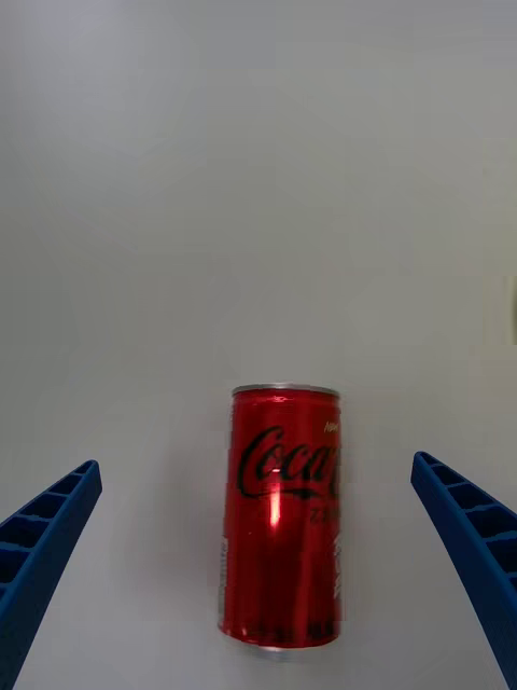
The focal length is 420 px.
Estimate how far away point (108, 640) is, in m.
0.193
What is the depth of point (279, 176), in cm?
27.2
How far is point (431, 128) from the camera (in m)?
0.297
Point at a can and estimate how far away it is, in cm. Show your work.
Position in the image: (282, 518)
Edge pixels: (279, 647), (286, 387)
Span in pixels = √((286 − 279)² + (647 − 387)²) = 260 px
Real span ≈ 9.7 cm
Depth = focal length × real span / span in pixels = 420 × 9.7 / 260 = 15.7 cm
